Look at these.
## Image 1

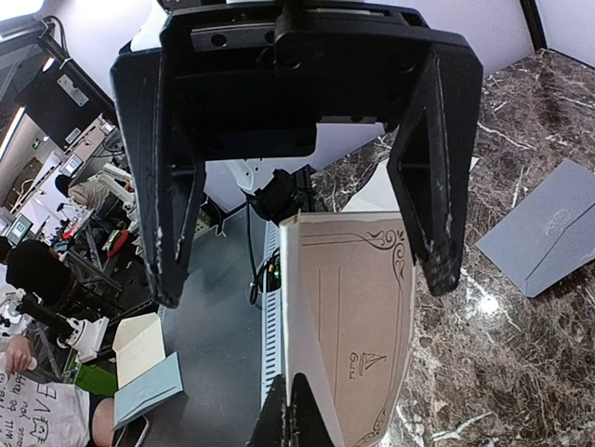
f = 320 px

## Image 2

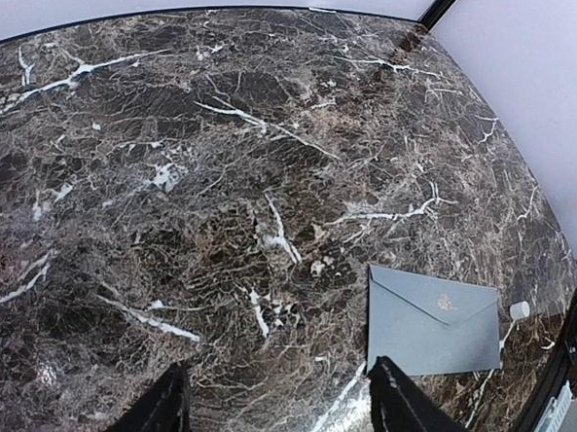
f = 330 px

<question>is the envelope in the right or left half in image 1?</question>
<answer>right</answer>
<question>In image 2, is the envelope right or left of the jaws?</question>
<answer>right</answer>
